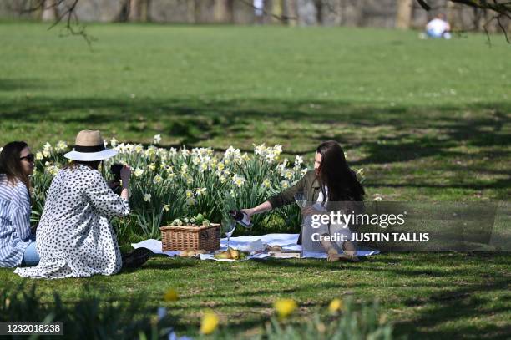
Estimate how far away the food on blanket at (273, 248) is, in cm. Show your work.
Edge pixels: (266, 248), (282, 248)
Real size: about 12.4 cm
Apparent size = 282 - 266 = 16 px
Focal length: about 2010 px
Depth = focal length * real size / apparent size = 2010 * 12.4 / 16 = 1557.8 cm
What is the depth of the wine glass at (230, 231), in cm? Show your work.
Edge pixels: (234, 219), (226, 248)
Real size: about 23.3 cm
Apparent size = sqrt((234 - 226)^2 + (248 - 219)^2) = 30 px
Depth = focal length * real size / apparent size = 2010 * 23.3 / 30 = 1561.1 cm
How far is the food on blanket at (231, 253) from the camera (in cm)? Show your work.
Edge pixels: (214, 254), (246, 256)
Real size: about 23.3 cm
Apparent size = sqrt((246 - 214)^2 + (256 - 254)^2) = 32 px
Depth = focal length * real size / apparent size = 2010 * 23.3 / 32 = 1463.5 cm
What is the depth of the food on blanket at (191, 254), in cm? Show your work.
Edge pixels: (178, 254), (206, 253)
Real size: about 21.1 cm
Apparent size = sqrt((206 - 178)^2 + (254 - 253)^2) = 28 px
Depth = focal length * real size / apparent size = 2010 * 21.1 / 28 = 1514.7 cm
